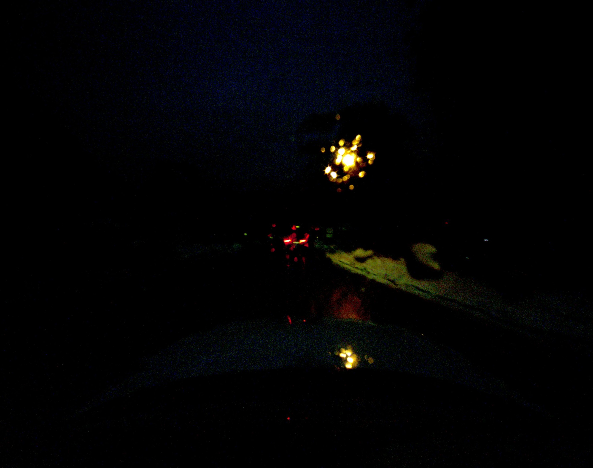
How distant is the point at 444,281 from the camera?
6.20 meters

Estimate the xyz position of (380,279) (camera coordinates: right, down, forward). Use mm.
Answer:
(2596, 1510, 7215)

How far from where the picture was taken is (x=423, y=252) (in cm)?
932

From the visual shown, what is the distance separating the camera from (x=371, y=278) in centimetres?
761

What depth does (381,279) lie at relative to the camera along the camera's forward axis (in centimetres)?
726

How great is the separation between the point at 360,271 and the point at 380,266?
104 centimetres

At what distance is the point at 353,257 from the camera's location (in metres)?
12.9

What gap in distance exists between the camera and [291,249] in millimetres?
18128

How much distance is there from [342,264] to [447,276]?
4.92m

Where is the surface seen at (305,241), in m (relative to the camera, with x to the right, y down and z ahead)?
(0.43, 0.75, 18.23)

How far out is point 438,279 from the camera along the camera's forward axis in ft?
21.5

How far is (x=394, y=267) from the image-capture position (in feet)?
29.0

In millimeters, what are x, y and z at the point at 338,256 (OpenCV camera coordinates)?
(2459, 1534, 14555)

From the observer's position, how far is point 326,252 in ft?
56.0
